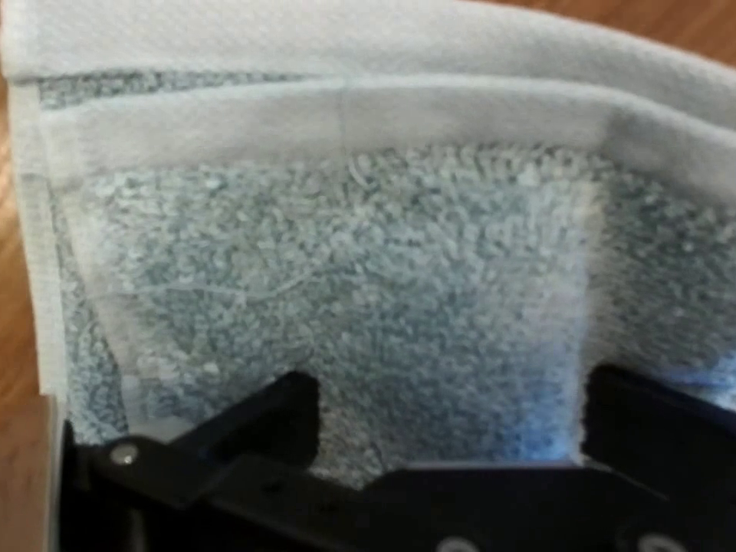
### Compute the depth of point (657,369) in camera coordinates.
It's roughly 143 mm from the lens.

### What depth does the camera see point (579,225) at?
Looks like 134 mm.

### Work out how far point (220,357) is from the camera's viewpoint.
Close to 136 mm.

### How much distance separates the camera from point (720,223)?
Somewhere near 126 mm.

